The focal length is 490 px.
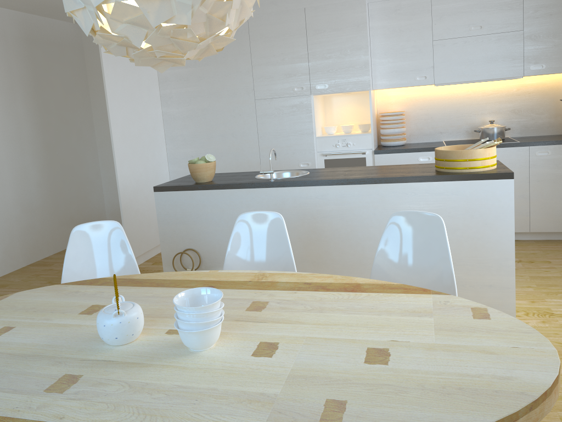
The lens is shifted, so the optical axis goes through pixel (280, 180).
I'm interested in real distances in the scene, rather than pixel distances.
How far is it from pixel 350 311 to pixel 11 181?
459 centimetres

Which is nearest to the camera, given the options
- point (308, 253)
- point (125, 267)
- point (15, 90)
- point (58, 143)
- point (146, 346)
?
point (146, 346)

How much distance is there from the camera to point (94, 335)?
1.64 metres

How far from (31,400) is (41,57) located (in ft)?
16.9

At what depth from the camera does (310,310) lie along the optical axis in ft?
5.55

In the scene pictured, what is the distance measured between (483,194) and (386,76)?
2272 millimetres

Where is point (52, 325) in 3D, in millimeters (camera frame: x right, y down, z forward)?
(-823, 522, 1749)

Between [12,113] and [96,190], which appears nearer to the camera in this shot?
[12,113]

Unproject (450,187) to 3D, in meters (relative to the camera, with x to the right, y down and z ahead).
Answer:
(1.04, 0.04, 2.97)

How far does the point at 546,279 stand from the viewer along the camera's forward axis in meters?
3.65

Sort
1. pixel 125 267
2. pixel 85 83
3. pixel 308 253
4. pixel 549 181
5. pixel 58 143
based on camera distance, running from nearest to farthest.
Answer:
pixel 125 267 < pixel 308 253 < pixel 549 181 < pixel 58 143 < pixel 85 83

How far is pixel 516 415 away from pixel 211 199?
2587 mm

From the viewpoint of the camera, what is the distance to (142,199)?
196 inches

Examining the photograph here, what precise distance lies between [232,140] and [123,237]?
2.67 metres

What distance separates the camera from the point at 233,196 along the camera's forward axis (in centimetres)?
337

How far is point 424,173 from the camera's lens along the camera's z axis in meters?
3.10

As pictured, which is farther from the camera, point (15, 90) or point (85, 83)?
point (85, 83)

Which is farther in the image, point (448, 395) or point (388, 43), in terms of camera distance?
point (388, 43)

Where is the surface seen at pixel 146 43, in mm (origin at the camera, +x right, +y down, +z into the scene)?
(-391, -398, 1416)

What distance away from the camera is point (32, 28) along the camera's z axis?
5425 mm

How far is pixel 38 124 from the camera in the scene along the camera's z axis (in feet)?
17.9

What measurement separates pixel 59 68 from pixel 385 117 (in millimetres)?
3863

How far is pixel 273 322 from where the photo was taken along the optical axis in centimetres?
162
